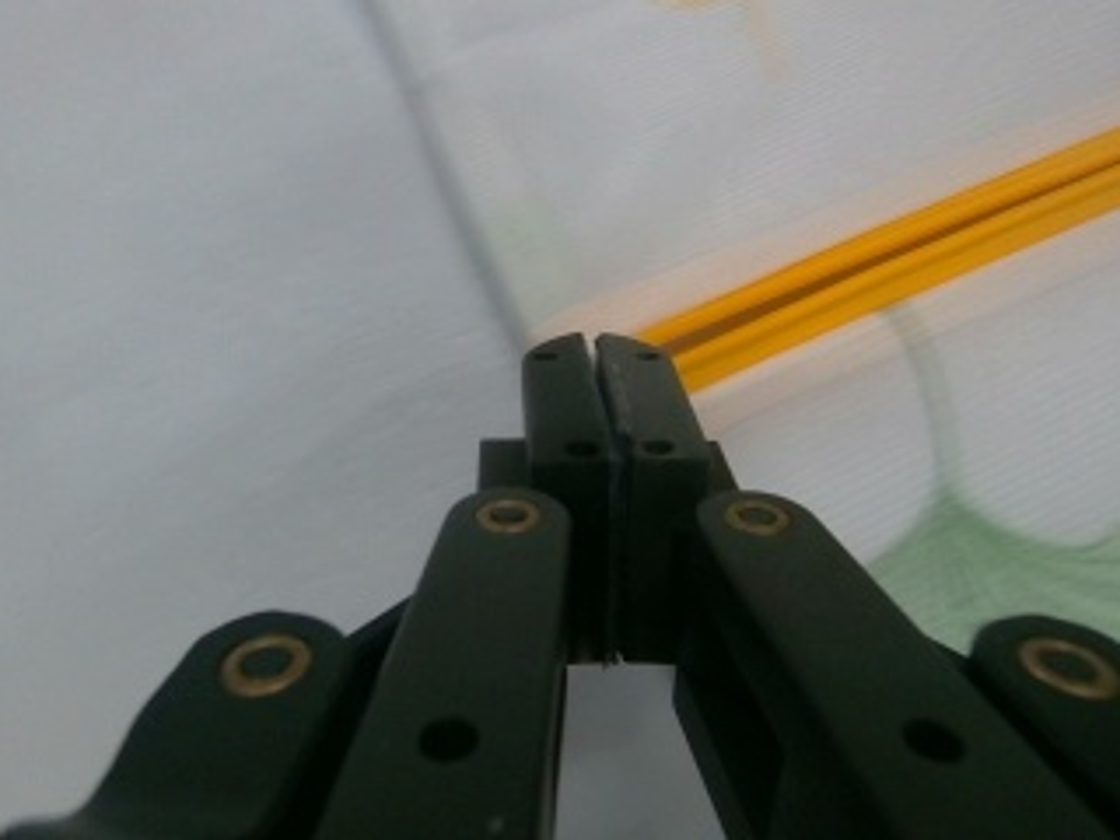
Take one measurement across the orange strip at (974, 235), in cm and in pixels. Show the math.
Actual size ~ 1.5 cm
Edge pixels: (957, 195), (988, 265)
Size in pixels = sqrt((988 - 957)**2 + (265 - 195)**2) = 77 px
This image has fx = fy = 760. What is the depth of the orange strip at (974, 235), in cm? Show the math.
Depth = focal length * actual size / size in pixels = 760 * 1.5 / 77 = 14.8 cm
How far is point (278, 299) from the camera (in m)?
0.140
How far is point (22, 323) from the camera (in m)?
0.136
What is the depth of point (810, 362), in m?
0.137
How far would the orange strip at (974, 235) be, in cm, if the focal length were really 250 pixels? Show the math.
Depth = focal length * actual size / size in pixels = 250 * 1.5 / 77 = 4.9 cm
